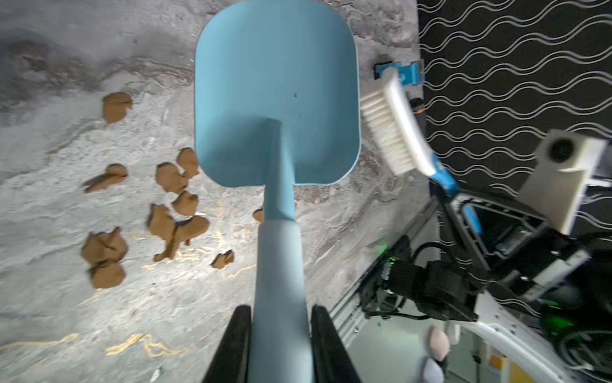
As for the spot at pixel (358, 312) and the spot at pixel (314, 292), the farther away is the spot at pixel (358, 312).
The spot at pixel (513, 275) has a depth from the camera of 24.8 cm.
Of the spot at pixel (492, 169) and the spot at pixel (141, 302), the one nearer the lens is the spot at pixel (141, 302).
Relative to the camera, the spot at pixel (426, 151) sits at a depth of 21.5 cm.
By my estimate, the spot at pixel (193, 256) is 24.8 cm from the camera.
